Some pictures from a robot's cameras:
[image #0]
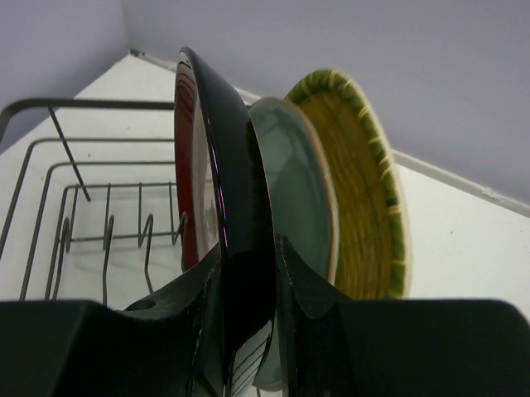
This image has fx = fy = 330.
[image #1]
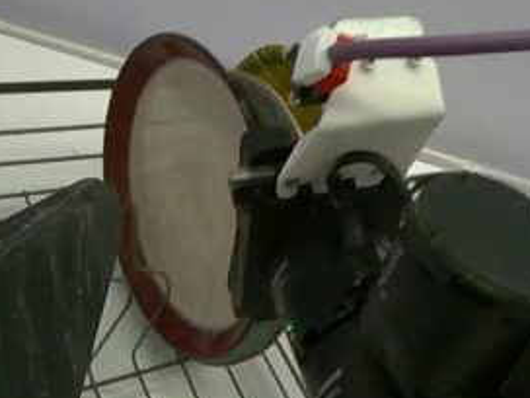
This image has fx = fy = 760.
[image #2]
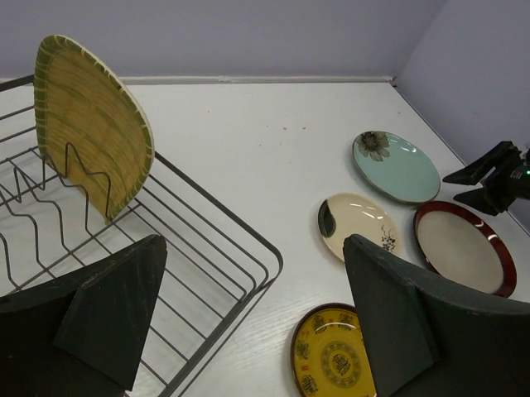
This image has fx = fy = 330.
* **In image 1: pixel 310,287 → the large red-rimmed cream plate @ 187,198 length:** 23.7 cm
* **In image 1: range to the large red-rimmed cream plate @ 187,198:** 52.7 cm
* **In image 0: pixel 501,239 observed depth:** 43.6 cm
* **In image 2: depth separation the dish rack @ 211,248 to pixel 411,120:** 36.7 cm
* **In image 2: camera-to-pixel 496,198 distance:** 55.7 cm
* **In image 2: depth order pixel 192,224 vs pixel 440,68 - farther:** pixel 440,68
